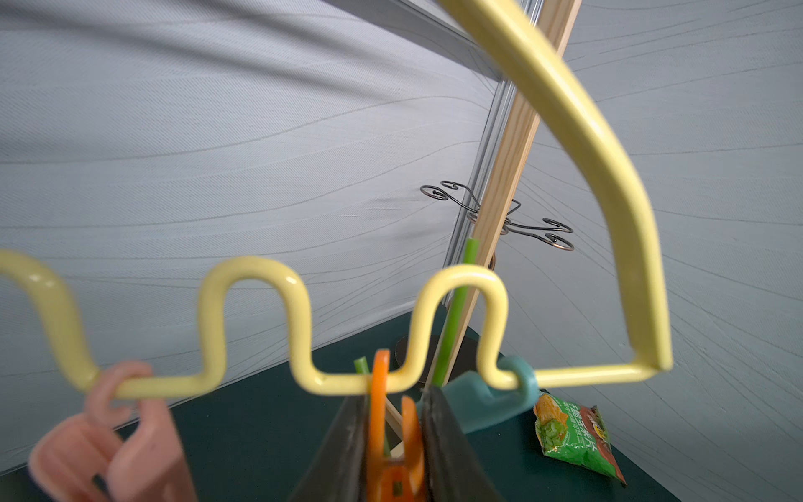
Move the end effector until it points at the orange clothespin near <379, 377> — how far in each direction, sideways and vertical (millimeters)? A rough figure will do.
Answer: left by 6 mm and up by 14 mm
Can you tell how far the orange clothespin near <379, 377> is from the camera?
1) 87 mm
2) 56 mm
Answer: 1
